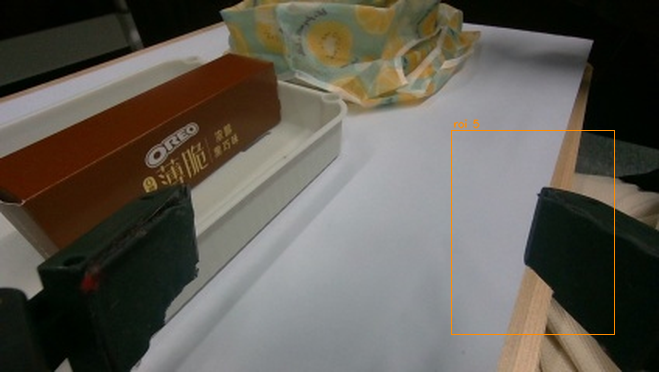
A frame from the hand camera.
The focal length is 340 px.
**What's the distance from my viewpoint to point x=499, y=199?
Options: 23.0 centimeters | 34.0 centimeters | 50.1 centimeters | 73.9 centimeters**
23.0 centimeters

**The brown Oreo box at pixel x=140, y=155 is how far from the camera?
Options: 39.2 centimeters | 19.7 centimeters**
19.7 centimeters

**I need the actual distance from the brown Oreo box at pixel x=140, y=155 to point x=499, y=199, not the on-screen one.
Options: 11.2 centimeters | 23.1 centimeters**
23.1 centimeters

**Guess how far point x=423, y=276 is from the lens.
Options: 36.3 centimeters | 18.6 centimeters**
18.6 centimeters

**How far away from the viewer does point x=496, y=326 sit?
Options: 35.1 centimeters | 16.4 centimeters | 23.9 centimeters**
16.4 centimeters

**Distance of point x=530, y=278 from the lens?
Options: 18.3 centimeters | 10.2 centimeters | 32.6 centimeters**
18.3 centimeters

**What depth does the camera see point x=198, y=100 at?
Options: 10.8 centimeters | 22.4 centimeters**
22.4 centimeters

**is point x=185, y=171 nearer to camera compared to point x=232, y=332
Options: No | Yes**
No

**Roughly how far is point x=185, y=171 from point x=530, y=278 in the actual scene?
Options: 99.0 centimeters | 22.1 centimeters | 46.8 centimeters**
22.1 centimeters

